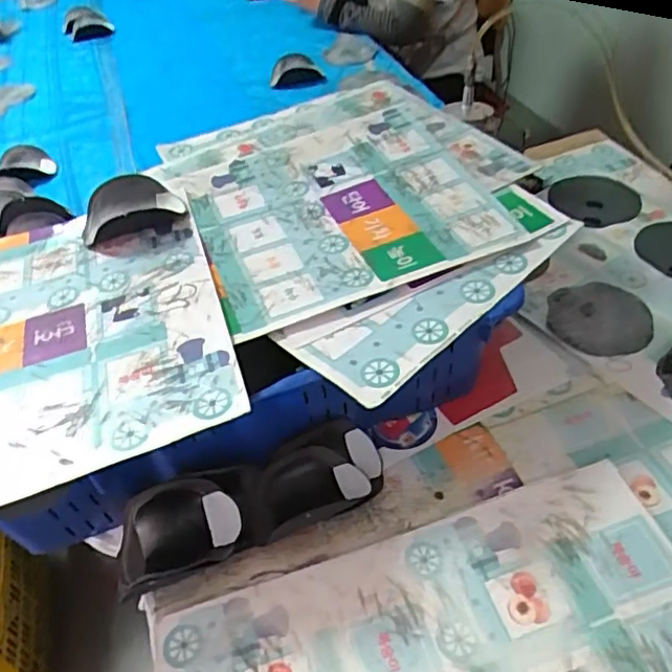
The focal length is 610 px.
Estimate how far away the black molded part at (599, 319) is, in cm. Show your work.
Edge pixels: (545, 320), (653, 321)
Real size ≈ 15.6 cm
Size in pixels = √((653 − 545)² + (321 − 320)²) = 108 px
Distance = focal length × real size / size in pixels = 610 × 15.6 / 108 = 88.1 cm
